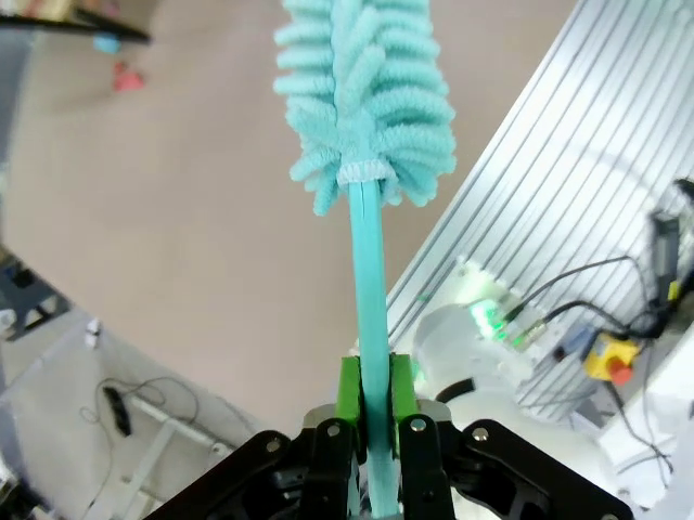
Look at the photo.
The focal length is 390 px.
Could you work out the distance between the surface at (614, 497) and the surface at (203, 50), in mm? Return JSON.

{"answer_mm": 477}

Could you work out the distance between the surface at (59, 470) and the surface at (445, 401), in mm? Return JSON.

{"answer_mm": 3489}

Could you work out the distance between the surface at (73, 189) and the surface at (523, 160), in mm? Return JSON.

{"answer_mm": 640}

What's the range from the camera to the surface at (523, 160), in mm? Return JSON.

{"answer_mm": 524}

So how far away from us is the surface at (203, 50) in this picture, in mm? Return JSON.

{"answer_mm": 368}

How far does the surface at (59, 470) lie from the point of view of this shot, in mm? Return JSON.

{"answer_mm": 2285}

